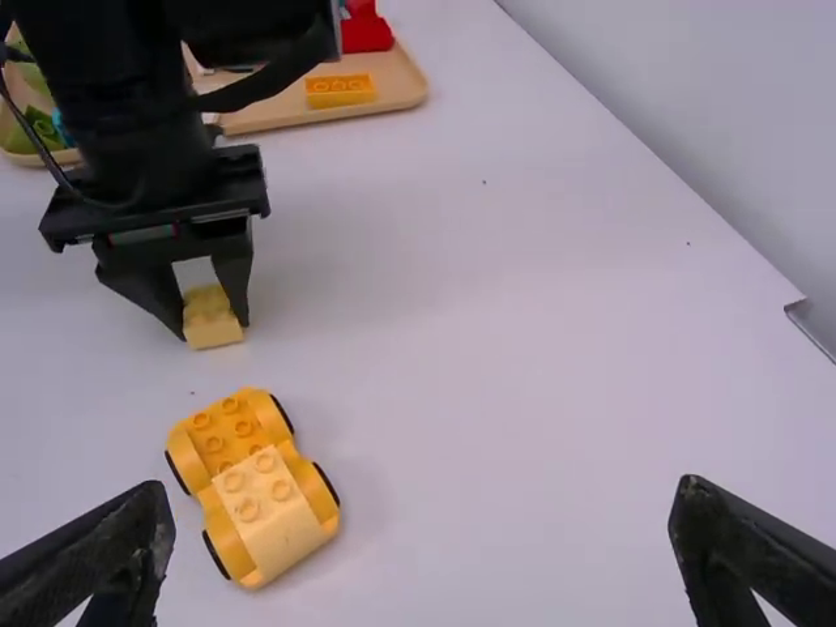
In image terms, is the yellow plastic toy car located at x=271, y=503 left of the end effector?
1. No
2. Yes
Answer: 2
How far ahead of the fingertips, in the direction they point, is the yellow plastic toy car located at x=271, y=503?
1. 0.251m
2. 0.398m
3. 0.158m
4. 0.100m
Answer: 4
